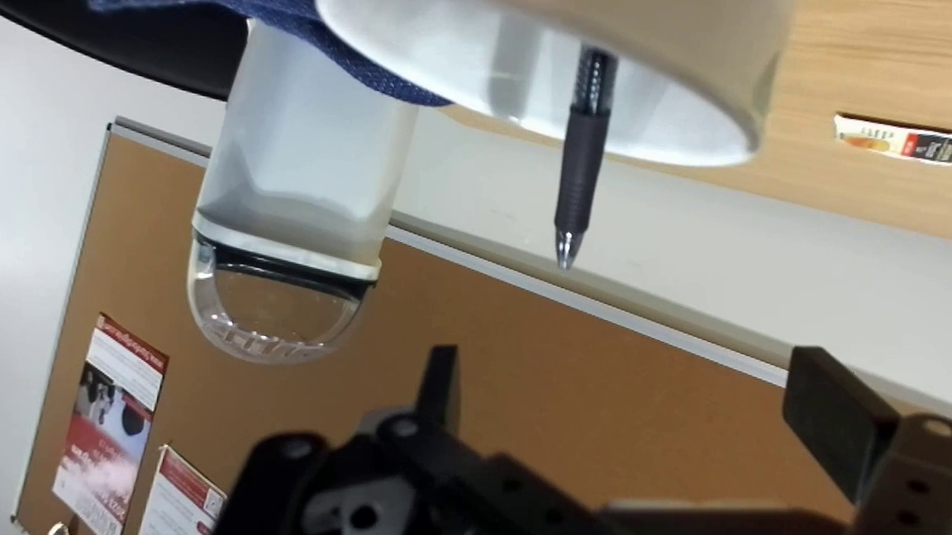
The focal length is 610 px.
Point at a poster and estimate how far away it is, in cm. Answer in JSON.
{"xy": [109, 430], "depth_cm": 127.2}
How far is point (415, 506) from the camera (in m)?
0.109
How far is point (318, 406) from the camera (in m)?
1.000
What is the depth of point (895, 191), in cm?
46.5
